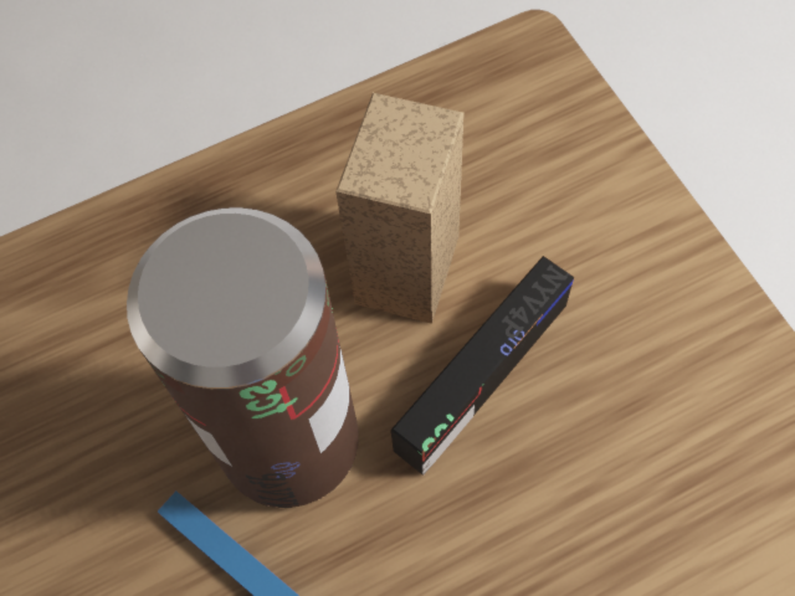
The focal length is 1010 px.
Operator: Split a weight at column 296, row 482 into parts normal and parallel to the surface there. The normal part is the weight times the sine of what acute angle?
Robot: 0°
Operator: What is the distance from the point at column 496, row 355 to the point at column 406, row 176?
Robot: 3.1 inches
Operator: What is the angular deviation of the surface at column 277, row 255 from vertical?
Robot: 90°
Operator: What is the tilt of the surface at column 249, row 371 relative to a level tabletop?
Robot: 45°
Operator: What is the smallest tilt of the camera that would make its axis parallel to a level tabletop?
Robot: 64°
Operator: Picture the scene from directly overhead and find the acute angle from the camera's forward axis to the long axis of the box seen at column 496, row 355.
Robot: 44°
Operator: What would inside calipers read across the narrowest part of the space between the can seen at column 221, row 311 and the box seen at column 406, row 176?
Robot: 1.4 inches
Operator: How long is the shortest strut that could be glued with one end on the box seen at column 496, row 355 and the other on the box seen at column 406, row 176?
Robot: 0.9 inches
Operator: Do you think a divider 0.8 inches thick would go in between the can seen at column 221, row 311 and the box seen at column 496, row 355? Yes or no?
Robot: No
